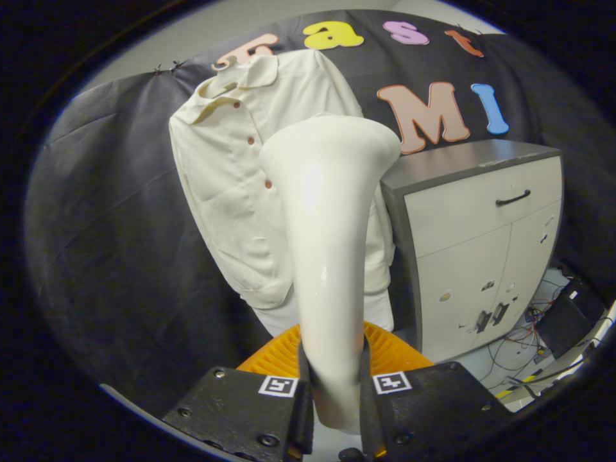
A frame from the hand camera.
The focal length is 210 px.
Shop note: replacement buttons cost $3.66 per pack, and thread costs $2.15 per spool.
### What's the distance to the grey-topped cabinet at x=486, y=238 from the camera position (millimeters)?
313 mm

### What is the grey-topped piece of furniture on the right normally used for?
Storing things

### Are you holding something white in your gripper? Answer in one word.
Yes

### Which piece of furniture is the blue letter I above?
The grey-topped cabinet

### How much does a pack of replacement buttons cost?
$3.66

